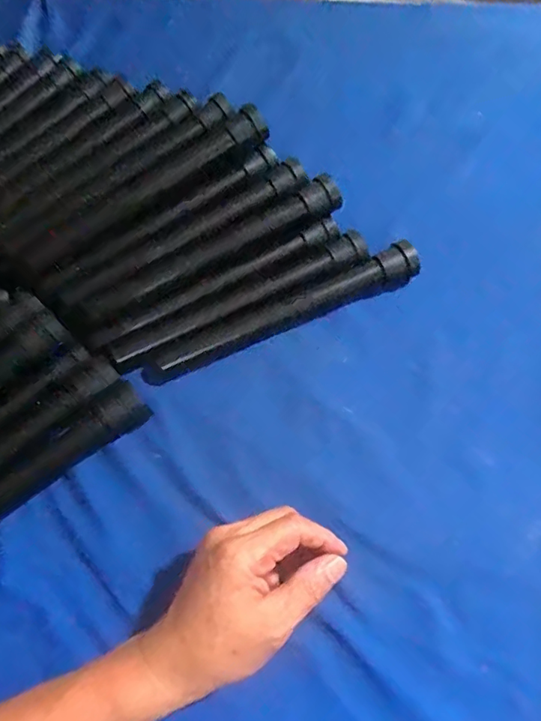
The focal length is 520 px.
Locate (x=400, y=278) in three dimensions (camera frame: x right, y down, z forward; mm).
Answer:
(117, -74, 470)

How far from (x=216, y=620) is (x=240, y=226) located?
12.81 inches

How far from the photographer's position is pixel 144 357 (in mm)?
450

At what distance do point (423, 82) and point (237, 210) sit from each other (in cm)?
28.0

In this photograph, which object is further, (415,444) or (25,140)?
(25,140)

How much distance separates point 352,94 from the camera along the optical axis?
0.55 m

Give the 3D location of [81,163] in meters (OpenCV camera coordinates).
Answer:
(-0.178, -0.185, 0.489)

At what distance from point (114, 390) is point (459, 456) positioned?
11.14 inches

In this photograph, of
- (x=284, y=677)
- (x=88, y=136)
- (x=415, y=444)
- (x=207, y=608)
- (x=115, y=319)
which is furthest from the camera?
(x=88, y=136)

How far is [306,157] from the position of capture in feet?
1.59

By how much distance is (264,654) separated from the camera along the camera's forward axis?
0.991ft

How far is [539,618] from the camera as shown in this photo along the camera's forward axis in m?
0.34

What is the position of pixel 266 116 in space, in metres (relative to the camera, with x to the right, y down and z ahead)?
(-0.004, -0.229, 0.490)

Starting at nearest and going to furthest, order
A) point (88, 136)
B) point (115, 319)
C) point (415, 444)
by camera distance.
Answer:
point (415, 444)
point (115, 319)
point (88, 136)

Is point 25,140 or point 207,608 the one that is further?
point 25,140

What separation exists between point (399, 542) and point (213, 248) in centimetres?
29.1

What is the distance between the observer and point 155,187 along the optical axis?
47.0cm

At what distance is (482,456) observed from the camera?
0.39 m

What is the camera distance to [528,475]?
0.38m

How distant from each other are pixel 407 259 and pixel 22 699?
0.43 meters

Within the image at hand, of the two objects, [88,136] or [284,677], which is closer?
[284,677]

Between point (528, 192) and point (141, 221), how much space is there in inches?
14.73

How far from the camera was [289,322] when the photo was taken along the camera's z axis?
46.4 centimetres
